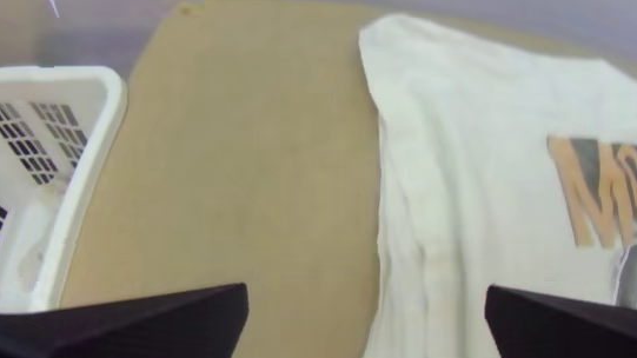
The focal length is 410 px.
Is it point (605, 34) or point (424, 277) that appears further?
point (605, 34)

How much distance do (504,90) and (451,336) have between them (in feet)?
0.748

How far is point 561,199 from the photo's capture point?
0.291 m

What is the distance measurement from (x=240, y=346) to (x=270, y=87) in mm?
218

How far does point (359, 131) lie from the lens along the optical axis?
32.8 cm

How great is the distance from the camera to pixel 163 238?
288mm

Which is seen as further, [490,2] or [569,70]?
[490,2]

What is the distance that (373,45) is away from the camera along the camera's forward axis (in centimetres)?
35.8

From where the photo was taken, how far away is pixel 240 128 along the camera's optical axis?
333 mm

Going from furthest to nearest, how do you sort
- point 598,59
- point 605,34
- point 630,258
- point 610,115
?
point 605,34, point 598,59, point 610,115, point 630,258

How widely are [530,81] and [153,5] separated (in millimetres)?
567

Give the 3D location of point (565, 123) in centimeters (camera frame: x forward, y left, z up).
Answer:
(32.6, -22.8, 5.5)

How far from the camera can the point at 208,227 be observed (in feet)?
0.955

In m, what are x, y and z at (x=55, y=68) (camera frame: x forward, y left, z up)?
(0.371, 0.294, 0.122)

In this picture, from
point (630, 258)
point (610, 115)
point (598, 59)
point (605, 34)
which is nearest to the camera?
point (630, 258)

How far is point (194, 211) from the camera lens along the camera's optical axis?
0.298 m

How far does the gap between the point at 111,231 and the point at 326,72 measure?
0.230 m

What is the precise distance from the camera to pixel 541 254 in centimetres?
26.8

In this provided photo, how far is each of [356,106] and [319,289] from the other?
0.517 ft

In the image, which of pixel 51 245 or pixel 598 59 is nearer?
pixel 51 245

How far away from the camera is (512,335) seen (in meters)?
0.085

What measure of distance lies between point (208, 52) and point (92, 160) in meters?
0.154

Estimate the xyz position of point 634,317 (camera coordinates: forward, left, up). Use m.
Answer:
(0.054, -0.057, -0.025)
